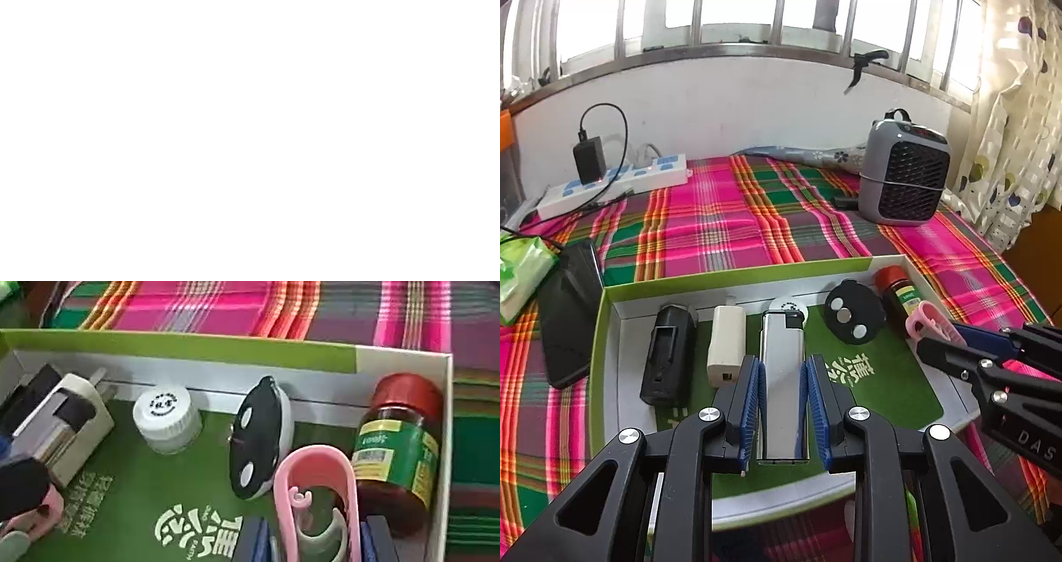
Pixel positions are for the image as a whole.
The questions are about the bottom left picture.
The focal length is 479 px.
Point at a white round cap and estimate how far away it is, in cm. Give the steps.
Position in the image: (165, 418)
Endpoints: (152, 387), (182, 451)
Size in pixels = sqrt((182 - 152)^2 + (451 - 387)^2) = 71 px
Actual size ≈ 3.1 cm
Distance = focal length * actual size / size in pixels = 479 * 3.1 / 71 = 20.9 cm
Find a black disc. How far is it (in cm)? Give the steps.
Position in the image: (261, 444)
Endpoints: (254, 499), (266, 376)
Size in pixels = sqrt((266 - 254)^2 + (499 - 376)^2) = 124 px
Actual size ≈ 4.7 cm
Distance = focal length * actual size / size in pixels = 479 * 4.7 / 124 = 18.2 cm
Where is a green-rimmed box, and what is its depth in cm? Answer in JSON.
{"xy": [172, 344], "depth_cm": 20.6}
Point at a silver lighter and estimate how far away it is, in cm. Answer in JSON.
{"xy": [64, 425], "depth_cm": 15.0}
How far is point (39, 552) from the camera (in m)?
0.175
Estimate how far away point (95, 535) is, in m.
0.179
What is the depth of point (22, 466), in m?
0.130
